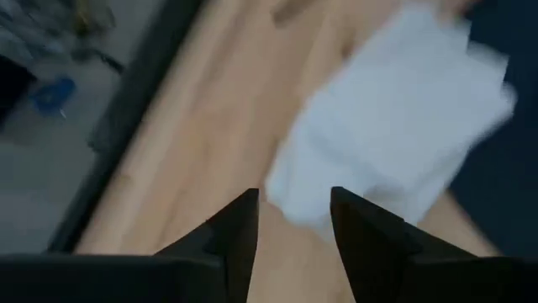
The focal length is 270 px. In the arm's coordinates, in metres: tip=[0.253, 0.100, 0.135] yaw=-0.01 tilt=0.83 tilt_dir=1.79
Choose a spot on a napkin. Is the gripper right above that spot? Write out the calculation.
Napkin: at (395, 126)
Where the gripper would land: (326, 247)
Offset right in the image ≈ 0.073 m
Offset up in the image ≈ 0.100 m
Image right, in the arm's axes = (cos(yaw), sin(yaw)) = (cos(-0.01), sin(-0.01)) = (1.000, -0.010)
Image up, in the arm's axes = (-sin(yaw), cos(yaw)) = (0.010, 1.000)
Move = offset right * image right + offset up * image up = 0.073 * (1.000, -0.010) + 0.100 * (0.010, 1.000) = (0.074, 0.099) m
Target = tip + move = (0.253, 0.100) + (0.074, 0.099) = (0.327, 0.199) m
Length of the move = sqrt(0.074^2 + 0.099^2) = 0.124 m
Lined up (within 0.02 m)? 0.124 >= 0.02, so no
